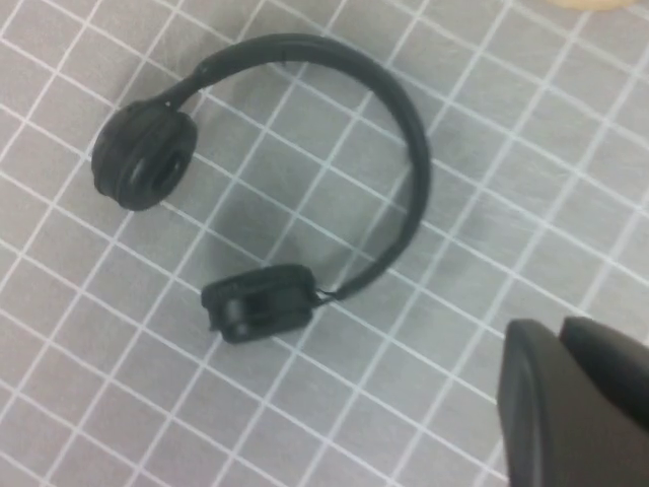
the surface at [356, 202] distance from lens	42.7 centimeters
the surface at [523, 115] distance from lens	43.2 centimeters
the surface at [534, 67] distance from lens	43.5 centimeters
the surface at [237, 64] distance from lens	41.6 centimeters
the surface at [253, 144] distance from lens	43.3 centimeters
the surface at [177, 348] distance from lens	41.9 centimeters
